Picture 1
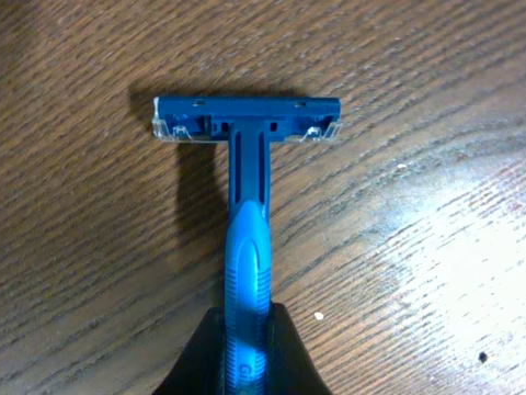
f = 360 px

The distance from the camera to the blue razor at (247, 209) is eighty-three millimetres.
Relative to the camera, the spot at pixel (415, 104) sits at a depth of ninety-six millimetres.
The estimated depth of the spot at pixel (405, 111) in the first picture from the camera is ninety-six millimetres.
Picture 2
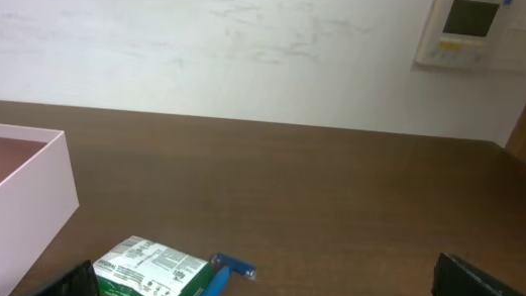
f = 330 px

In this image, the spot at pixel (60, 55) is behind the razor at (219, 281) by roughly two hundred eighty-six millimetres.
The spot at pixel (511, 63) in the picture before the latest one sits ninety-seven millimetres from the camera.
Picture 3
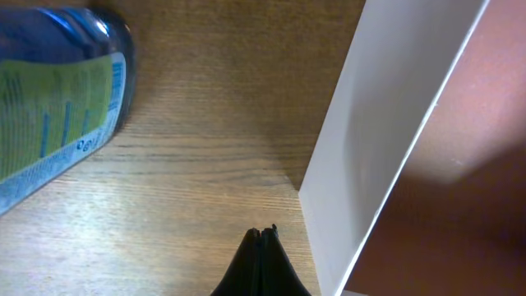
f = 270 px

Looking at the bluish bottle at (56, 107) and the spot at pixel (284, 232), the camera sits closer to the bluish bottle at (56, 107).
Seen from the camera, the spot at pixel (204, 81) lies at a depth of one hundred sixty-five millimetres.
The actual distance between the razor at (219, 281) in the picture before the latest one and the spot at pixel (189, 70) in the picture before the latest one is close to four hundred ten millimetres.
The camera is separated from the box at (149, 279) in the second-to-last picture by two hundred forty-two millimetres.
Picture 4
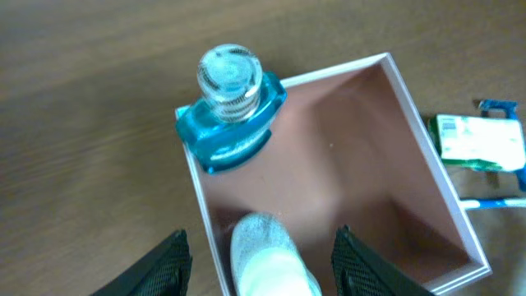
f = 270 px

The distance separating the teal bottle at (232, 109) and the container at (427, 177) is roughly one hundred ninety-three millimetres.
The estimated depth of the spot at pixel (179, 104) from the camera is three hundred ten millimetres.
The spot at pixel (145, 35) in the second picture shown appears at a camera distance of five hundred forty-five millimetres.
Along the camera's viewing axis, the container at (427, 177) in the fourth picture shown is two hundred thirty-five millimetres out.
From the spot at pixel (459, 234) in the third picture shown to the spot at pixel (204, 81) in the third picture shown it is two hundred twenty-three millimetres.
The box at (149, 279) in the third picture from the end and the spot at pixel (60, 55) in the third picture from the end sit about four hundred seventy-eight millimetres from each other.
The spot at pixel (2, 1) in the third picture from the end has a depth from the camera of five hundred six millimetres.
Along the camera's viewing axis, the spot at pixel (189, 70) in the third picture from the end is five hundred seventy-eight millimetres out.
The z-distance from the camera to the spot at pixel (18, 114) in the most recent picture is two hundred ninety-five millimetres.
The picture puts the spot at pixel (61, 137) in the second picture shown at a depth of three hundred three millimetres.
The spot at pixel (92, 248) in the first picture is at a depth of ninety-two millimetres.
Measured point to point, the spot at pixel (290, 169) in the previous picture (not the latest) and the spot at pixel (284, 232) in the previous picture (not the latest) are fifty-five millimetres apart.
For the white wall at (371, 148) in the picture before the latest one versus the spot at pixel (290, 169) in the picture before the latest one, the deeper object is the spot at pixel (290, 169) in the picture before the latest one.
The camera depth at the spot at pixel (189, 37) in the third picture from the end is five hundred fifty-two millimetres.
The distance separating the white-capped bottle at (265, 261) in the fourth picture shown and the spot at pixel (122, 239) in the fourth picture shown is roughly one hundred eighty-five millimetres.
